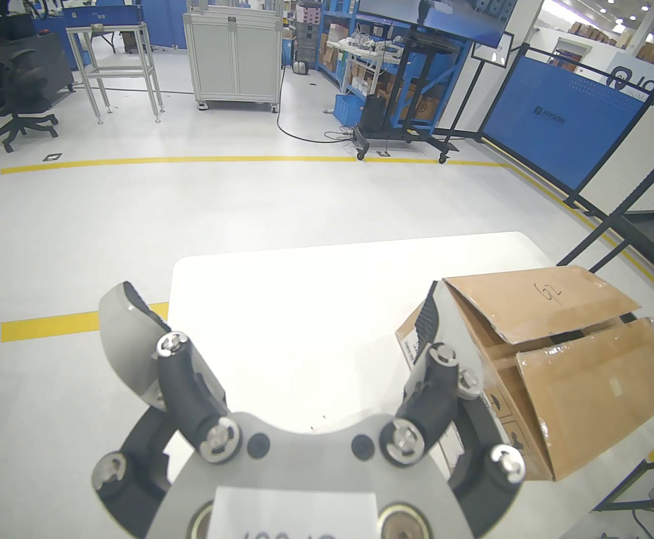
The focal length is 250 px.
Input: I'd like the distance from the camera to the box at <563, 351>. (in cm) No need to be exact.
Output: Maybe 25 centimetres.
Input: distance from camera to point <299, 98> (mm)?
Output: About 3477 millimetres.
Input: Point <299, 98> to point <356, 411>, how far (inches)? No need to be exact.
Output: It comes to 164 inches.
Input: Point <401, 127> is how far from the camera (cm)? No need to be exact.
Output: The camera is 276 centimetres from point <401, 127>.
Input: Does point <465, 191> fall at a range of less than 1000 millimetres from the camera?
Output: nope
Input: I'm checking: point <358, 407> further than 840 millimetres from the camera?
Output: nope
